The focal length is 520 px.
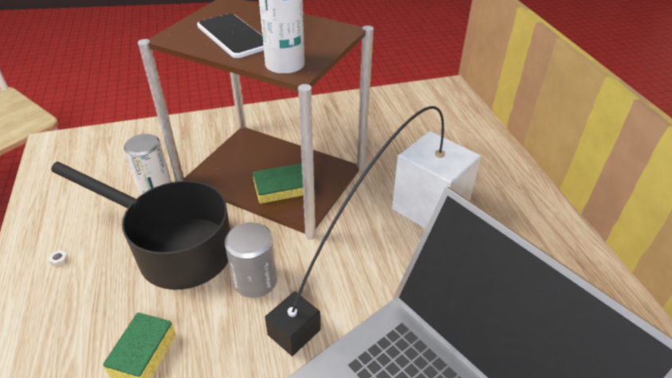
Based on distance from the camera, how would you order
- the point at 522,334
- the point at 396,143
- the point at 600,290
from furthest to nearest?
the point at 396,143 → the point at 522,334 → the point at 600,290

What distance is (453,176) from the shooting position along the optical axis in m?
0.870

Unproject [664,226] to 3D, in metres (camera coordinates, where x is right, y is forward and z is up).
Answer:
(0.511, 0.809, -0.059)

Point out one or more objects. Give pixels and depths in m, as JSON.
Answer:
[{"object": "pot", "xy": [169, 229], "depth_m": 0.954}, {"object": "sponge", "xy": [278, 183], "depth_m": 1.000}, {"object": "nut", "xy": [57, 256], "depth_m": 0.901}, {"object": "can", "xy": [146, 161], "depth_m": 0.945}]

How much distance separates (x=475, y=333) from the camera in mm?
733

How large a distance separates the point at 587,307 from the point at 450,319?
0.198 meters

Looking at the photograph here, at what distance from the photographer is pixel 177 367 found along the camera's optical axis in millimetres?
755

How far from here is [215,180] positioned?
3.434ft

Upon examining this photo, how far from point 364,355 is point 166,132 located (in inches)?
20.94

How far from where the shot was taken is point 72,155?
111.9 centimetres

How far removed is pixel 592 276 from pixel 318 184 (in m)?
0.523

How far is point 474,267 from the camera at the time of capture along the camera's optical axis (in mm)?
724

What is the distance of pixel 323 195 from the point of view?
101.6cm

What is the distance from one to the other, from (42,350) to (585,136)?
975 millimetres

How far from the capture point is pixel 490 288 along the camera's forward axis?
710mm

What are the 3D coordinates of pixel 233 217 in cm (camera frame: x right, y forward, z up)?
(-19.6, 98.3, -5.5)

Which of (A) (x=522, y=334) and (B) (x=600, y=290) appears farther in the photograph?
(A) (x=522, y=334)

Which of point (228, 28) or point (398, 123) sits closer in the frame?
point (228, 28)
